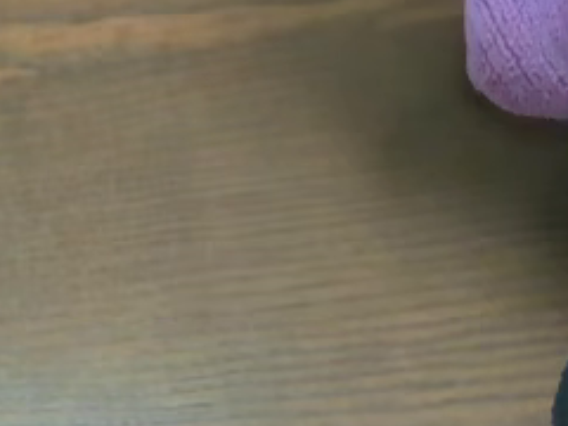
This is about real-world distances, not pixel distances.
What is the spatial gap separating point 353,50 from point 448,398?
12.9cm

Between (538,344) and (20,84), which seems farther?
(20,84)

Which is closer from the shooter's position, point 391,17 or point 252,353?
point 252,353

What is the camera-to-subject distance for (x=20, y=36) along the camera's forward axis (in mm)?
304

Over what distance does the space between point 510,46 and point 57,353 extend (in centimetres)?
19.3

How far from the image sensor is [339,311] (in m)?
0.280

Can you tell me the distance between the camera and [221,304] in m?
0.281

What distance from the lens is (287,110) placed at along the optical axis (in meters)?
0.295

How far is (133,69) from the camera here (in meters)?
0.299

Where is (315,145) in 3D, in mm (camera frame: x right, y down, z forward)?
(11, -26, 292)

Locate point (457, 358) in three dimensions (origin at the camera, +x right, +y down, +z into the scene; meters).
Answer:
(0.057, 0.048, 0.276)

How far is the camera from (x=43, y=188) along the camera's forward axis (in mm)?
290

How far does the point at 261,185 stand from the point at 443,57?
0.085 m

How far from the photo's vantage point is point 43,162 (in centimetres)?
29.2

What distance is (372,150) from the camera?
0.291 metres

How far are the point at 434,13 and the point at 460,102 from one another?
3.8 cm

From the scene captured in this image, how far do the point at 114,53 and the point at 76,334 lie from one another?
0.366ft

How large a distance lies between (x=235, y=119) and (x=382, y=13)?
0.234ft

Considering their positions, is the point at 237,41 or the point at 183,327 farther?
the point at 237,41

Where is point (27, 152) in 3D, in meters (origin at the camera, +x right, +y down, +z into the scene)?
(-0.102, -0.024, 0.293)

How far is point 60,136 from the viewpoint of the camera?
0.294m
